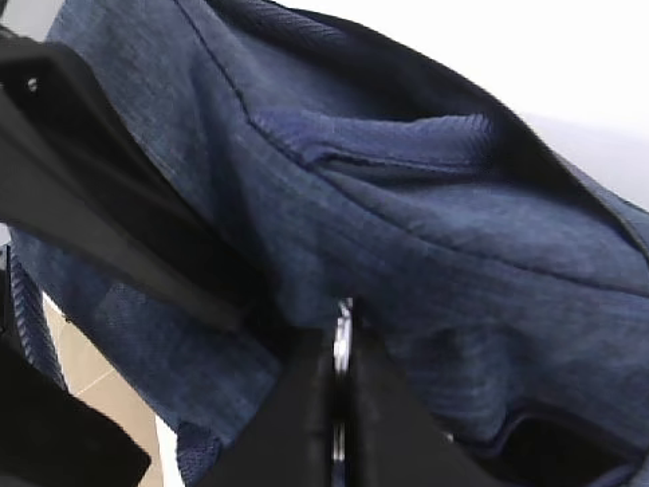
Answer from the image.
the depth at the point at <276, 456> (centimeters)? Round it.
Maybe 8 cm.
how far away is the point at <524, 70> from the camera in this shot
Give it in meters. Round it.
That's 0.35 m.
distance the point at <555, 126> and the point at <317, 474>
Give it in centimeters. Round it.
Roughly 29 cm in a straight line.
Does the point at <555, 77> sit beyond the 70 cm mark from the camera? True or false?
false
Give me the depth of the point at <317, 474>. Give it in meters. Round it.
The camera is 0.08 m from the point at <317, 474>.
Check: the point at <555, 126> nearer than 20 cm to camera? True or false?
false
